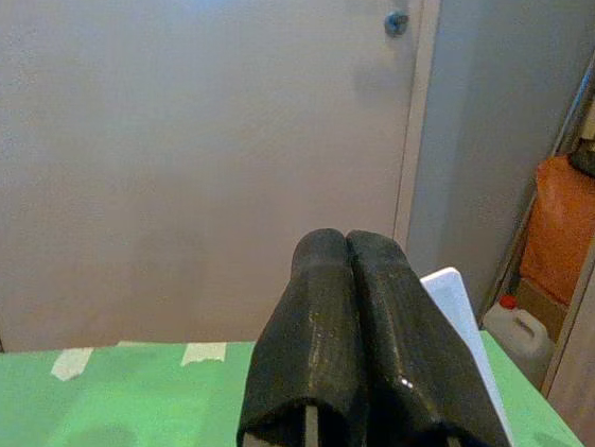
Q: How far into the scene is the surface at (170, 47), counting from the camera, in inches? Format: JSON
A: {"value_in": 28.6}
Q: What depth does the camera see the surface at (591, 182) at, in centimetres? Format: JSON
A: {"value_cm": 86.0}
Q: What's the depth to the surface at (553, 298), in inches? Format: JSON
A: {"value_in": 38.2}
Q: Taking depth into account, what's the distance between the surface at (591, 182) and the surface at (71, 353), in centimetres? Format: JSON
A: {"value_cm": 95.7}
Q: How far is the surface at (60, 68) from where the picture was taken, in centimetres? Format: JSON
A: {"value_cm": 70.5}
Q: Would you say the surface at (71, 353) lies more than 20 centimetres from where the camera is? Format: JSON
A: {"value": true}
